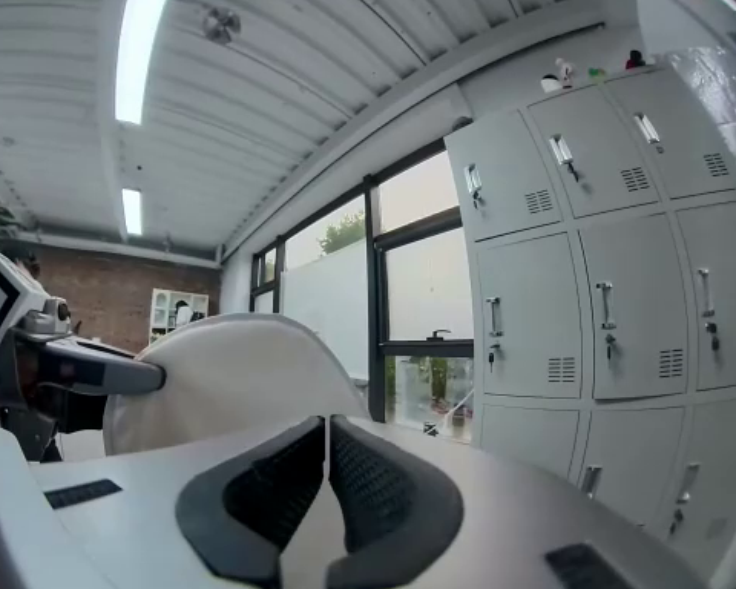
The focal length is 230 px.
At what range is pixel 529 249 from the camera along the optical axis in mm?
610

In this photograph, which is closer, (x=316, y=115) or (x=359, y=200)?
(x=316, y=115)

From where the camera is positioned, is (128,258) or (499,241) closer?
(499,241)

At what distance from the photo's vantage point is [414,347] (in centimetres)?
163.5

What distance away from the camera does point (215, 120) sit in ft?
4.829

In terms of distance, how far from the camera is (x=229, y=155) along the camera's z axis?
1.895m

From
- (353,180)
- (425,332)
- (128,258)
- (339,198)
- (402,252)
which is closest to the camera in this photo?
(425,332)

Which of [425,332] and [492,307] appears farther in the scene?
[425,332]

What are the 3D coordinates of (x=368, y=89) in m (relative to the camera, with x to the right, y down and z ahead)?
(0.063, -1.612, 1.509)

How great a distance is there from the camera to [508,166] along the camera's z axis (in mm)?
659

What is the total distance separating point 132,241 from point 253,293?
97.54 inches

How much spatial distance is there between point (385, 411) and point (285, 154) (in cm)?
259.0

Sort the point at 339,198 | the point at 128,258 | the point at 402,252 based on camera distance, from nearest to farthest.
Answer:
the point at 402,252, the point at 339,198, the point at 128,258

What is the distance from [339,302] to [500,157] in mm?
1797

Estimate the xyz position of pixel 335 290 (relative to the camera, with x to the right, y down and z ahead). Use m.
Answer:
(-0.327, -0.039, 2.303)

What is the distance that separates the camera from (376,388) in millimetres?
1765

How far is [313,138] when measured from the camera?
1.933m

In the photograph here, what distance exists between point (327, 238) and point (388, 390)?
1.687m

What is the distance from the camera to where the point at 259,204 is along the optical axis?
9.236 feet

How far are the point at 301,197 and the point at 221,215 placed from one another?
1509mm

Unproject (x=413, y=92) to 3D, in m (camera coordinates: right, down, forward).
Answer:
(0.366, -1.415, 1.362)

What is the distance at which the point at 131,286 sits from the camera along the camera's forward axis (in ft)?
8.946

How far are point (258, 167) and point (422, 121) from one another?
1.718 meters
